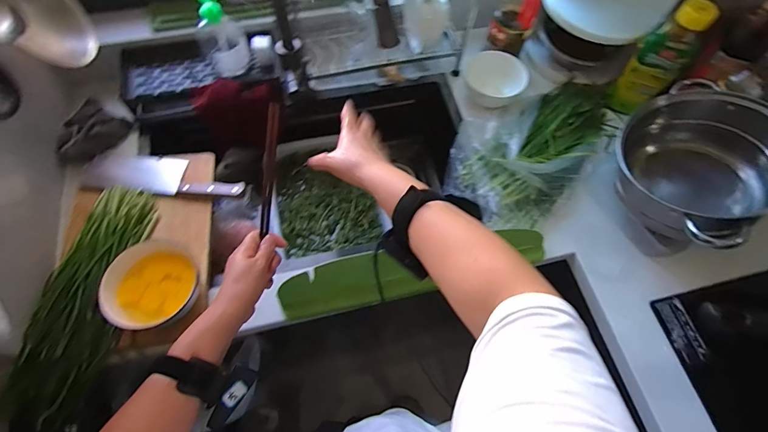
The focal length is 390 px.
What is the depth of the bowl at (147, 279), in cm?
60.0
